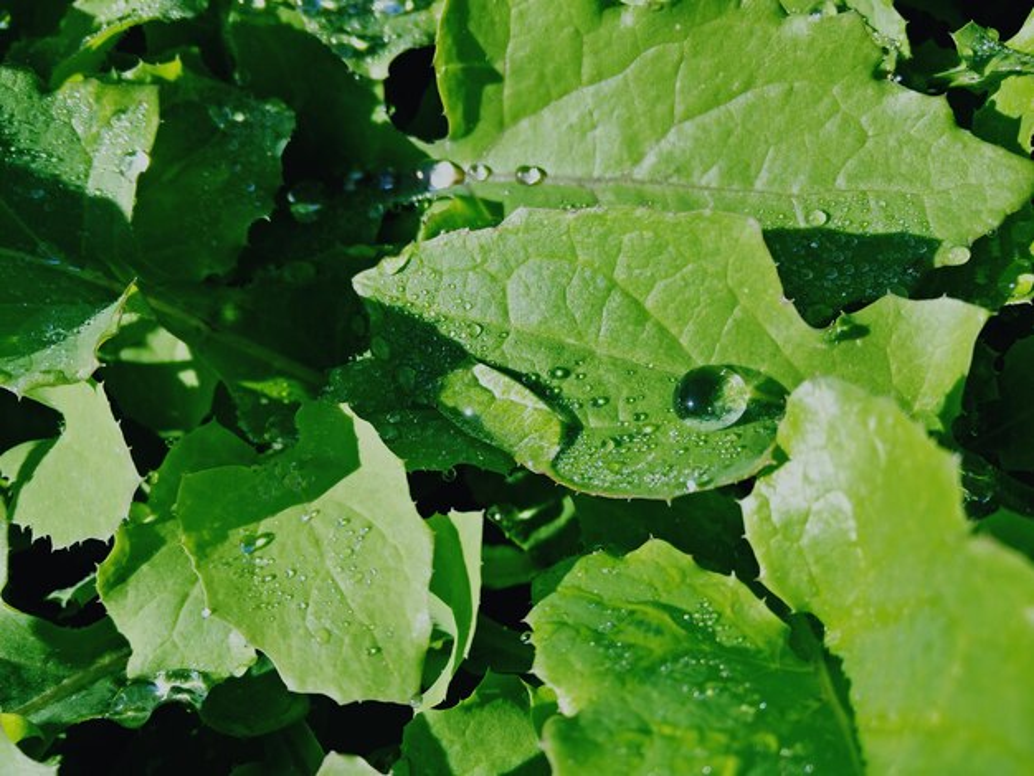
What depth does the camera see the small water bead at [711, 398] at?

That's 13.3 cm.

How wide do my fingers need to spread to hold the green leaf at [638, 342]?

About 2.2 cm, judging by the image.

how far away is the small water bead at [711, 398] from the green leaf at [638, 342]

Best guess: 0.7 cm.

